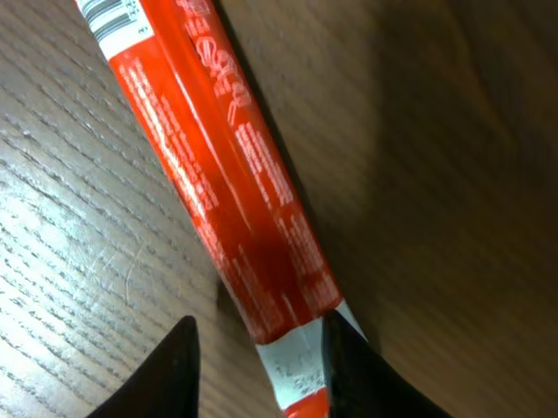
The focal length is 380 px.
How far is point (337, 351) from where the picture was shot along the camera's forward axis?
7.5 centimetres

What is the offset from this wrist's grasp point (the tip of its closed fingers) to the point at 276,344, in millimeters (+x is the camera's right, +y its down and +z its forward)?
(6, 3, 10)

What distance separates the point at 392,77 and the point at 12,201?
109 mm

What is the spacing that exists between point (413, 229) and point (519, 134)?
4.2cm

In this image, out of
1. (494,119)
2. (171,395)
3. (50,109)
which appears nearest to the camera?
(171,395)

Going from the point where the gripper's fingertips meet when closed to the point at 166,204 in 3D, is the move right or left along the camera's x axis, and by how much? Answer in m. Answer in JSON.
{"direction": "left", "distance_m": 0.024}

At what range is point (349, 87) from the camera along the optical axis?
0.346 ft

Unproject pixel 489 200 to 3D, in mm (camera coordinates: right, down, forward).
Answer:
(64, -3, 119)

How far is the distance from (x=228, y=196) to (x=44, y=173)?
5.0 cm

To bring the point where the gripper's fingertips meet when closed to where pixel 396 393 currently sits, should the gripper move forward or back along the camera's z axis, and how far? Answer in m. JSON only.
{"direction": "back", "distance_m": 0.036}

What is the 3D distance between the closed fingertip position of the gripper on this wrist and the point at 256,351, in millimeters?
22

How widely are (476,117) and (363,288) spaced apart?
6.0cm

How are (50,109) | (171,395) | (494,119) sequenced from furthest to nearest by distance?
(494,119) > (50,109) > (171,395)

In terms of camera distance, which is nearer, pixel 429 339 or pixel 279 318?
pixel 279 318

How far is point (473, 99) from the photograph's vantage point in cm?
11.3

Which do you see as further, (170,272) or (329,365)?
(170,272)

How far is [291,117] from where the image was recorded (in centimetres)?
10.4

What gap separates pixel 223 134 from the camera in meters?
0.092

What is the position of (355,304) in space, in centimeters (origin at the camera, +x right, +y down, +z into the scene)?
(2.3, 2.9, 11.8)

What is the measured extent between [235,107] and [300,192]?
0.100ft

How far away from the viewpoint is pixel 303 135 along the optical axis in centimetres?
10.6

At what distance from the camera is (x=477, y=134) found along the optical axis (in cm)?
11.5

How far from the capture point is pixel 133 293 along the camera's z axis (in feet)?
0.344

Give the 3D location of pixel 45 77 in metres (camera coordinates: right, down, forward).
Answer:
(-0.059, -0.034, 0.091)

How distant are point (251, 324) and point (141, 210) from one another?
44 mm

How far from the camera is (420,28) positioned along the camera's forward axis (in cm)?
10.6

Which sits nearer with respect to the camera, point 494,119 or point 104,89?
point 104,89
